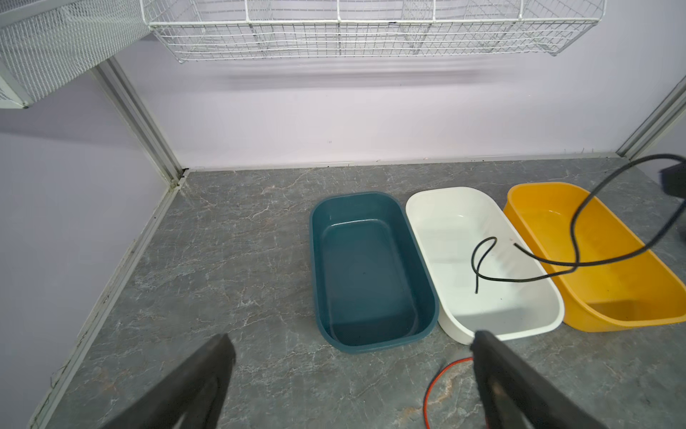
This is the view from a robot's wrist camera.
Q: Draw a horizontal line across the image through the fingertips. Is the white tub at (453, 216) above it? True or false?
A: true
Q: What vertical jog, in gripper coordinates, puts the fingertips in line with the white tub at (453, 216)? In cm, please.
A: 13.9 centimetres down
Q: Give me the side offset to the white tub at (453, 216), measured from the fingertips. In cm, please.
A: 21.8 centimetres right
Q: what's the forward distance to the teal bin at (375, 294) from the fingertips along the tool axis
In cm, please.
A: 23.0 centimetres
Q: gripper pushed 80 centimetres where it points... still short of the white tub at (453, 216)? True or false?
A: false
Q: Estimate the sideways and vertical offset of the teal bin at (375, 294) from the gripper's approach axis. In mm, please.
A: 48 millimetres right, 198 millimetres down
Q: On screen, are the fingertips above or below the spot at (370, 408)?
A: above
